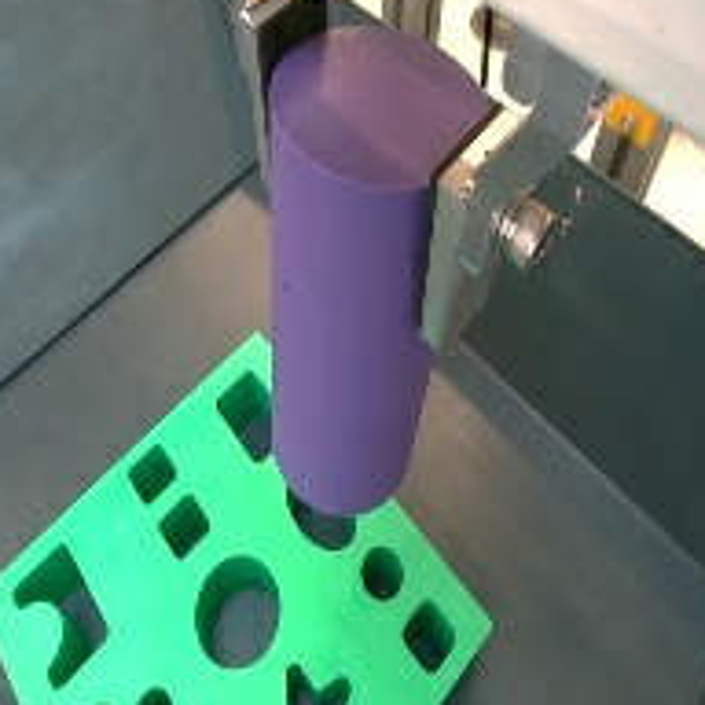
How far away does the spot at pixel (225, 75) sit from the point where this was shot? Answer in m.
approximately 0.564 m

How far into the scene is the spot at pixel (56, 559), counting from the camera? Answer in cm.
approximately 36.8 cm

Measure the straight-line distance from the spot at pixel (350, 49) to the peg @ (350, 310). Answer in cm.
approximately 4.7 cm

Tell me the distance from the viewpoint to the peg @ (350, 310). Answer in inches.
approximately 5.1 in

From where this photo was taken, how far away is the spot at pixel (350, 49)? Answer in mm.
approximately 134 mm

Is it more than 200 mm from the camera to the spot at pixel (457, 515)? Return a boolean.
true

